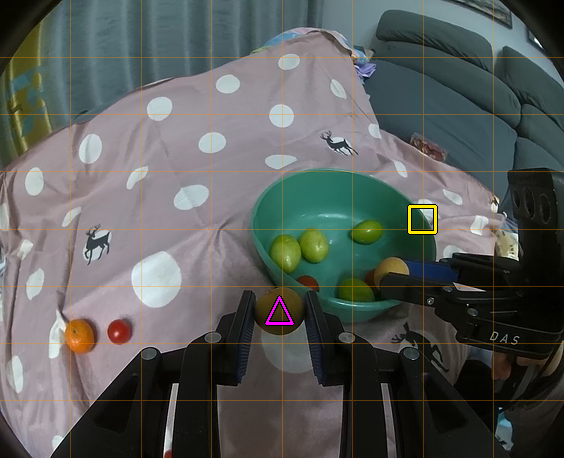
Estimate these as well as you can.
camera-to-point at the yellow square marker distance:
22 cm.
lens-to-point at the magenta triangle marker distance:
10 cm.
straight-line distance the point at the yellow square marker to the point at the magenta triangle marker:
22 cm.
